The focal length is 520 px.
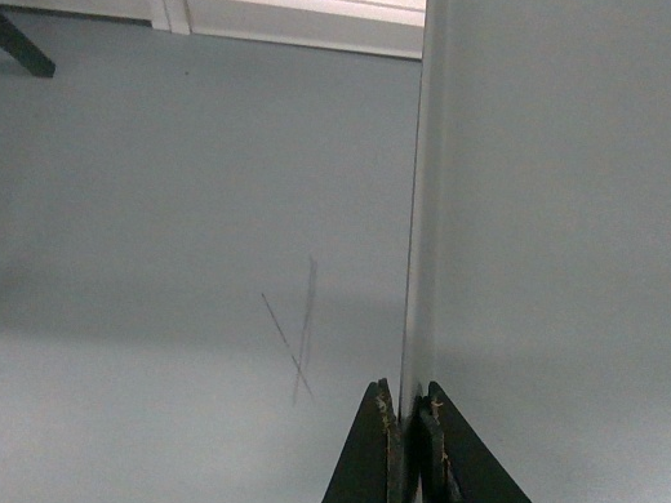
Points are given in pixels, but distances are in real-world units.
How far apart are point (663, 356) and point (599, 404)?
0.83 inches

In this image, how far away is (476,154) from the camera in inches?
5.13

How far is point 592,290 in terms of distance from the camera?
0.120m

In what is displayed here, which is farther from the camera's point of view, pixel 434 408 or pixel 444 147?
pixel 444 147

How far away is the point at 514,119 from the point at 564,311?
51mm

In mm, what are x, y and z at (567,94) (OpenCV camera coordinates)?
(62, -42, 139)

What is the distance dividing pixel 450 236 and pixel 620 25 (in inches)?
3.34

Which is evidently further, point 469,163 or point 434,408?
point 469,163

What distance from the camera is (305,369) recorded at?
0.914m

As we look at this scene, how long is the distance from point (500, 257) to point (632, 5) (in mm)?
92

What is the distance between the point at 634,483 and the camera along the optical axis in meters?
0.101

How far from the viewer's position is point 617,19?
14.9 centimetres

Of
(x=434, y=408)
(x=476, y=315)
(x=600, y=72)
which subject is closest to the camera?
(x=434, y=408)

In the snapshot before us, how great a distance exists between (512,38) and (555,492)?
0.378 ft

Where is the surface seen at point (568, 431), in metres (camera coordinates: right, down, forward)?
(0.048, 0.038, 0.104)

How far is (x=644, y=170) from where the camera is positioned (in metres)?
0.133

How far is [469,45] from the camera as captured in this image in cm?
14.0

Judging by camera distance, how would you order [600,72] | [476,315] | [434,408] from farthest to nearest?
[600,72] > [476,315] > [434,408]

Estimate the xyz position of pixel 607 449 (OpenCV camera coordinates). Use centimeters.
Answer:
(5.7, 4.1, 10.4)

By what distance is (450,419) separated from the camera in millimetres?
82

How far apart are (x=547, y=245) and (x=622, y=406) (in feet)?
0.130

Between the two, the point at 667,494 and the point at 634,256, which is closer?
the point at 667,494

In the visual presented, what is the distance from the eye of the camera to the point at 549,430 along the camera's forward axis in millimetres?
104
